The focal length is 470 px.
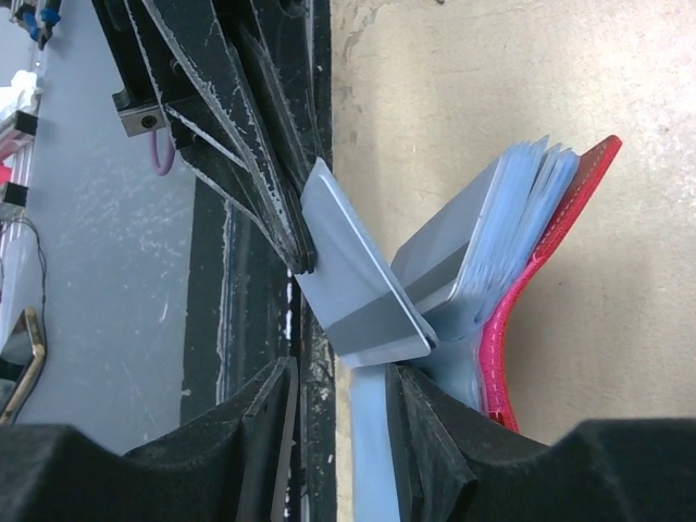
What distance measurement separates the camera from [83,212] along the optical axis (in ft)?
1.760

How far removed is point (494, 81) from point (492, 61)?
0.48 inches

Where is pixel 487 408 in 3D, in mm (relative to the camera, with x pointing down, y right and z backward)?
(37, 35, -117)

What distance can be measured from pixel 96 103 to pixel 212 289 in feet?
1.173

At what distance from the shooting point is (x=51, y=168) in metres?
0.623

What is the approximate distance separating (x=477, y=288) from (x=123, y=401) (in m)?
0.390

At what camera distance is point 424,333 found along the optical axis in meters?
0.119

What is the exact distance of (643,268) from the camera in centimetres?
19.9

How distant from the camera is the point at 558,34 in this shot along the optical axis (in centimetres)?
24.0

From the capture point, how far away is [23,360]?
535mm

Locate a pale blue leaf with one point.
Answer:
(370, 435)

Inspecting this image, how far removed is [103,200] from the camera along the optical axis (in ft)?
1.673

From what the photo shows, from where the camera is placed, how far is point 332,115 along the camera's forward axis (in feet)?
1.083

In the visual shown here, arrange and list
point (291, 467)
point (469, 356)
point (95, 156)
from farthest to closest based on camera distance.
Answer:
point (95, 156)
point (291, 467)
point (469, 356)

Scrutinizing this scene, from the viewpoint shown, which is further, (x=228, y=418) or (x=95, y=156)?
(x=95, y=156)

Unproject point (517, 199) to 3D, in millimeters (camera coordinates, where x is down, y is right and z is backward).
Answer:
(-18, 49, -136)

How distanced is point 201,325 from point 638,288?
11.53 inches

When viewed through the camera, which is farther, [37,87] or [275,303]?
[37,87]
